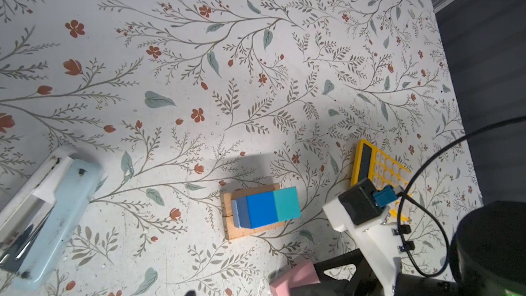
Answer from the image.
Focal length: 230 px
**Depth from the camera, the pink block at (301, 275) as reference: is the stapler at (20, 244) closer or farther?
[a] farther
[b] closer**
b

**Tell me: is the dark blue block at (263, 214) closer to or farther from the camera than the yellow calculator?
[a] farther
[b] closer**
b

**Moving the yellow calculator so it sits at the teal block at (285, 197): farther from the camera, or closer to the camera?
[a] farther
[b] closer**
b

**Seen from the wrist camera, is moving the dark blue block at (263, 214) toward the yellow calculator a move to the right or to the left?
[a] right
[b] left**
a

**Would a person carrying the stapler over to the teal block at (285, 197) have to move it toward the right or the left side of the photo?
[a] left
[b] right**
b

